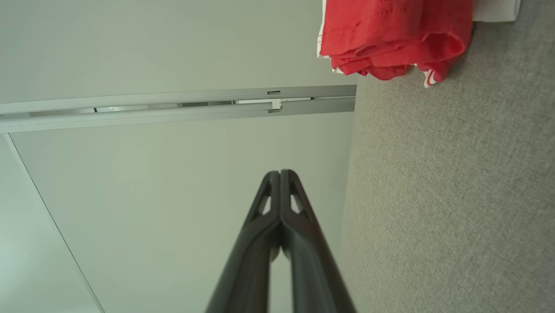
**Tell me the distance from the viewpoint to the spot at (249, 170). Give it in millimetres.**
About 727 millimetres.

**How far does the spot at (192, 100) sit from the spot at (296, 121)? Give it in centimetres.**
About 26.0 centimetres.

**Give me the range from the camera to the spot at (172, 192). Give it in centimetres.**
About 72.9 centimetres.

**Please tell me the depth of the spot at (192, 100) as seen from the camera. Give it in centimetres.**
About 63.2 centimetres.

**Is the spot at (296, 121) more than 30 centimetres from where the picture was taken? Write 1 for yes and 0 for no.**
1

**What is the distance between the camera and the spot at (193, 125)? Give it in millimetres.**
About 661 millimetres.

